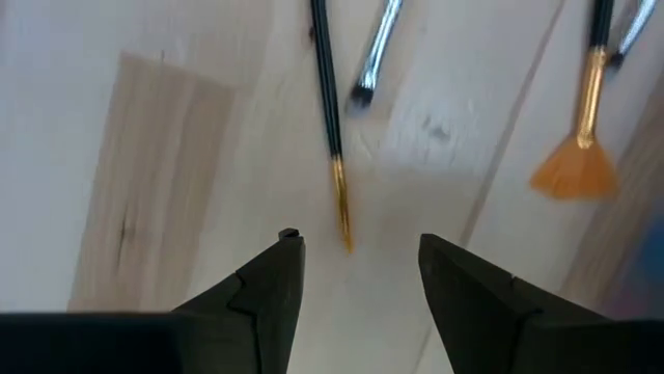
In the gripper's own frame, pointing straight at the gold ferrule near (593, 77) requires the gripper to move up.
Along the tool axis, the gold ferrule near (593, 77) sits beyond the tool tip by 28 mm.
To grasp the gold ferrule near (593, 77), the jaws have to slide right.
